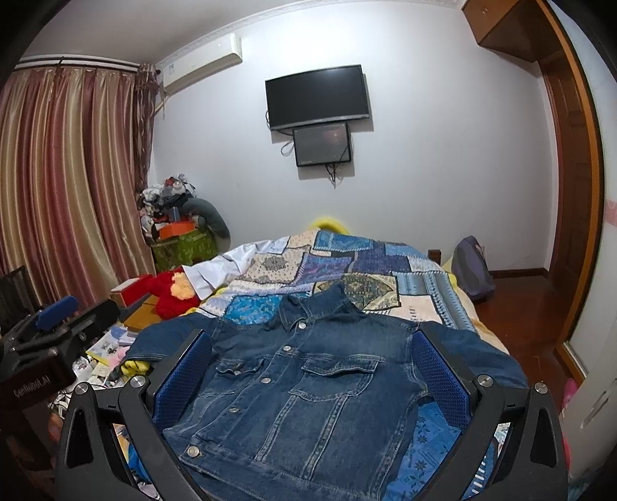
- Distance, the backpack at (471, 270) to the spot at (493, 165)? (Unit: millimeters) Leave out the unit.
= 855
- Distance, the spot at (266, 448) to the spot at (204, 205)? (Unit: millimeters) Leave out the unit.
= 1889
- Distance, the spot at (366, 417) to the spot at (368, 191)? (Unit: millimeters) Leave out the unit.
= 1614
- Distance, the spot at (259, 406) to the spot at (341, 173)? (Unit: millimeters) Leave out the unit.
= 1628
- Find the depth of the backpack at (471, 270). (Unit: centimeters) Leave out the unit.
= 139.2
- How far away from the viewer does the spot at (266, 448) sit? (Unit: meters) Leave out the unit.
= 0.207
